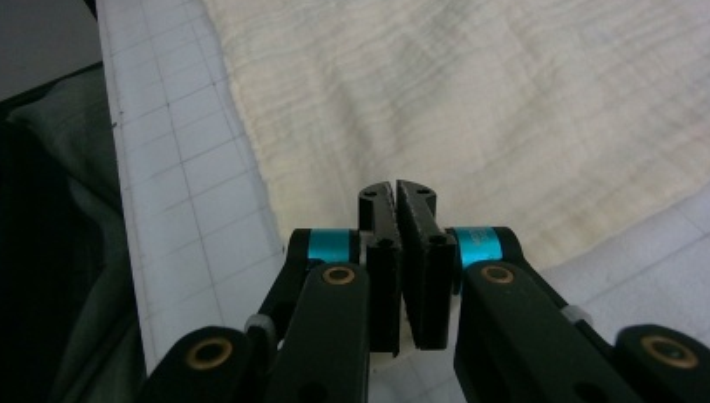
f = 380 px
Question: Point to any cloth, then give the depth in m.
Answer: <508, 105>, 0.146 m

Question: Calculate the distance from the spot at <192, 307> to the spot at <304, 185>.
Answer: 0.056 m.

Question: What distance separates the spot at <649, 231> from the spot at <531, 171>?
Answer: 0.038 m.

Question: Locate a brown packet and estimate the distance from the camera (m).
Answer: There isn't a brown packet in this view.

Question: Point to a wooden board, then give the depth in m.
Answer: I can't spot any wooden board.

